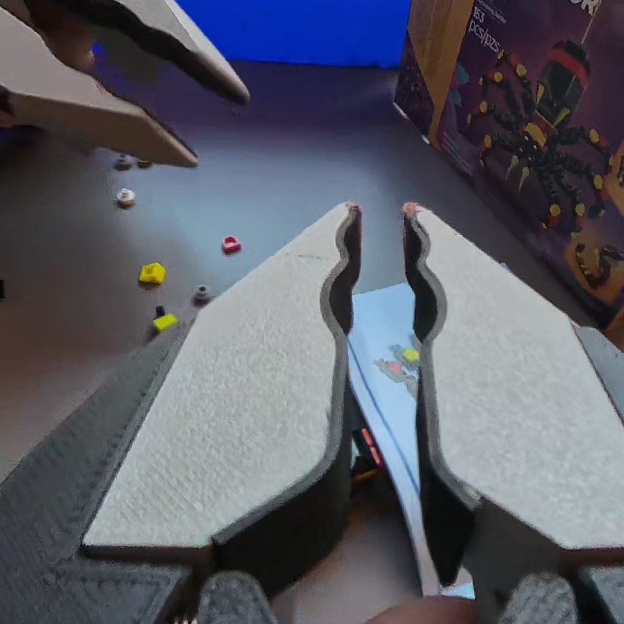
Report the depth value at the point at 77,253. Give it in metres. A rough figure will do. 0.29 metres
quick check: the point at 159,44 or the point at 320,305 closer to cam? the point at 320,305
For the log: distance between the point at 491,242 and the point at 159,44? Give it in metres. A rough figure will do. 0.18 metres
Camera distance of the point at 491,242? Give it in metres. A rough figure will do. 0.31 metres
